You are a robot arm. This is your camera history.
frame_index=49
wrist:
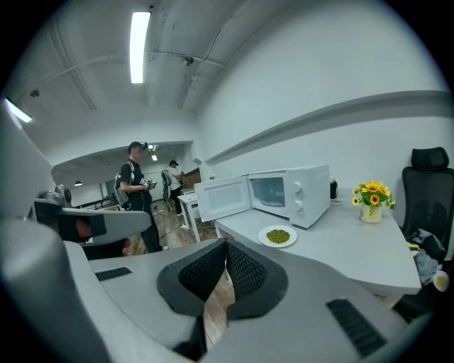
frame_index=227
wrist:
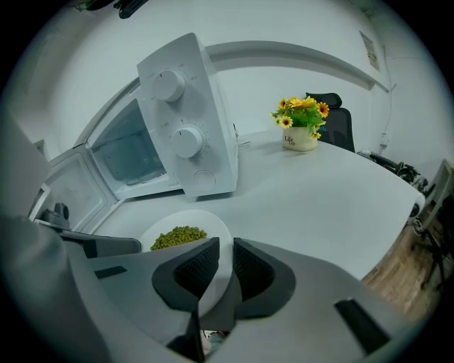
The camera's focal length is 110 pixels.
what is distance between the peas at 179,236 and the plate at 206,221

about 0.05 meters

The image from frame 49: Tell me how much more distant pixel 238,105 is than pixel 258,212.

about 0.78 meters

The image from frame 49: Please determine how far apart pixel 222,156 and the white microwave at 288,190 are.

about 2.12 meters

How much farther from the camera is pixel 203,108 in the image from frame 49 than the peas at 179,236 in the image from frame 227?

2.27 meters

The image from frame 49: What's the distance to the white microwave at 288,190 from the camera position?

about 0.43 meters

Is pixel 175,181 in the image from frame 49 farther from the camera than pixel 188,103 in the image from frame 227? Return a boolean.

true

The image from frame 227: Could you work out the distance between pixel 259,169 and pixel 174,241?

about 0.24 meters

